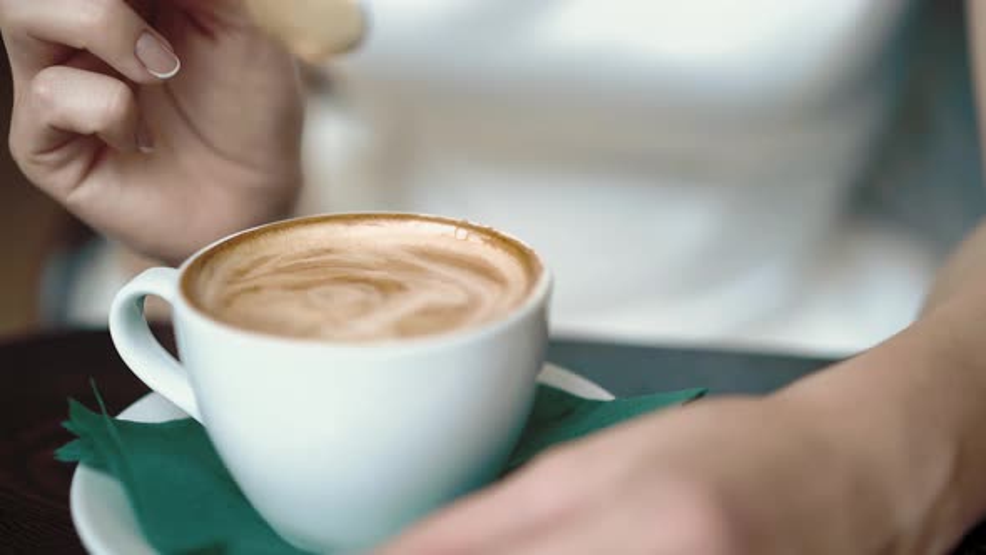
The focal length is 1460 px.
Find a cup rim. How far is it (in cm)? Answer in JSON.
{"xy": [370, 345], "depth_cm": 32.4}
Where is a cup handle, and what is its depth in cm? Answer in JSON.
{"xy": [146, 341], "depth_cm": 38.8}
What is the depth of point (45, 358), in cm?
48.1
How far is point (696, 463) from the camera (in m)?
0.305
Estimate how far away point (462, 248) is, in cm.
39.5
